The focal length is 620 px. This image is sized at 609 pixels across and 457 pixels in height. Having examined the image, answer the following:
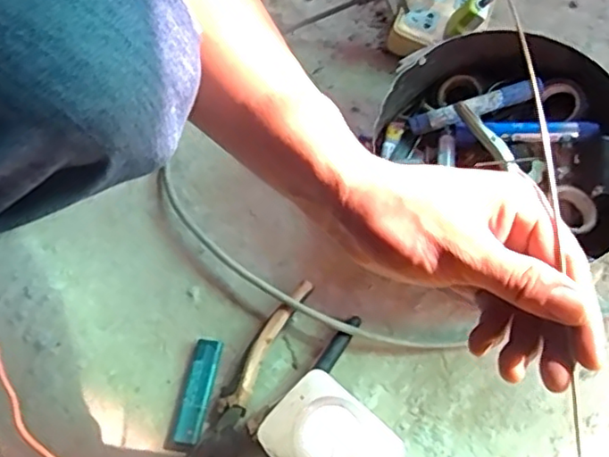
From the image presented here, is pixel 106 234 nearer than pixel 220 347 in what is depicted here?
No

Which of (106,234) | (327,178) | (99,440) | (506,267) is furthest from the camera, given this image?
(106,234)

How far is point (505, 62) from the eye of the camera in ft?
1.895

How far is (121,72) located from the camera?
25.4cm

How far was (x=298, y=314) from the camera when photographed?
54.8 cm

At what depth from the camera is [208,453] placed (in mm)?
502

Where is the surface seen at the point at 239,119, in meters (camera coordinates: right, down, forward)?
(-0.036, -0.062, 0.353)

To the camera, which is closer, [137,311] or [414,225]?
[414,225]

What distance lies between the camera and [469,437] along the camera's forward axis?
0.510 m

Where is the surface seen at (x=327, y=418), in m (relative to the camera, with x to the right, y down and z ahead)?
(0.014, 0.111, 0.372)

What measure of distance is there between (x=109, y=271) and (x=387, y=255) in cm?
35.6

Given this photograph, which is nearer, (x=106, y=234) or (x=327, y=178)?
(x=327, y=178)

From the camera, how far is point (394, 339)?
0.526 metres

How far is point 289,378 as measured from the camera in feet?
1.762

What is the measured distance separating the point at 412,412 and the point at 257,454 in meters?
0.129

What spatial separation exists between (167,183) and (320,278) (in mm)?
178

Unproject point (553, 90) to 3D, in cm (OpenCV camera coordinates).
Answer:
(24.2, -13.4, 58.5)

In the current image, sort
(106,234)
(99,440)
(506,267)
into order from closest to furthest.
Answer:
(506,267), (99,440), (106,234)

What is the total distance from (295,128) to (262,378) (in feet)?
0.892

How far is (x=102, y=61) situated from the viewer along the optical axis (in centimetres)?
24.9

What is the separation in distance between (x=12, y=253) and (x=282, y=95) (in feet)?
1.218

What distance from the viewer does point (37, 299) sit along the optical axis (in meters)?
0.576

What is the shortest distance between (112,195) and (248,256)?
15.3cm
